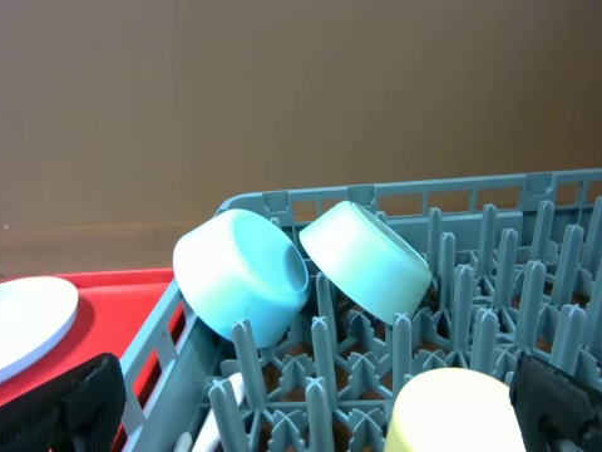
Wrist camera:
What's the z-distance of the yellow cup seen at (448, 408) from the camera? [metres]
0.163 metres
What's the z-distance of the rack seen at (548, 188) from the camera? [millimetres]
419 millimetres
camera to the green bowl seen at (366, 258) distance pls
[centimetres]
29.9 centimetres
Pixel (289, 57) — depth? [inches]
21.3 inches
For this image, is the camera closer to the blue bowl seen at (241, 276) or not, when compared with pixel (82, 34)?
yes
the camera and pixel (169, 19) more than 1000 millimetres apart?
no
